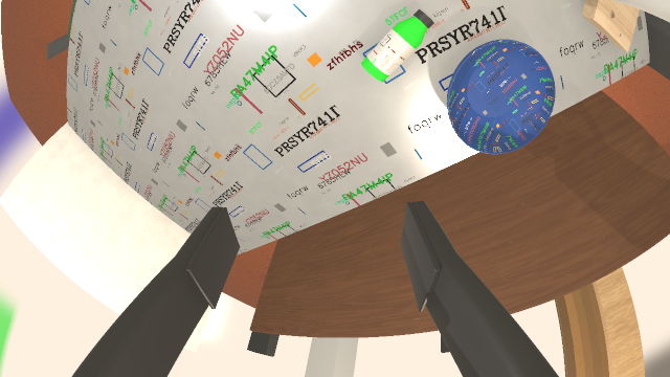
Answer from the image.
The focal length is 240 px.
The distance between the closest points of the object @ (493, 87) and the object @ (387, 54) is 6.2 centimeters.
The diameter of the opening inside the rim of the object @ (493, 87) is 20.3 centimeters.
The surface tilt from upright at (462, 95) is 62 degrees.
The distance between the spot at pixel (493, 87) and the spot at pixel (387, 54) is 20.2 centimeters.
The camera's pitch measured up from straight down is 46 degrees.
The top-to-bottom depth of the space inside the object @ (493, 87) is 4.9 centimeters.
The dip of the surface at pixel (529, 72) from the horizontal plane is 33 degrees.
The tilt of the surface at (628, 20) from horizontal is 0 degrees.
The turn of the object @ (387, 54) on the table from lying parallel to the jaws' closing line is 52 degrees.
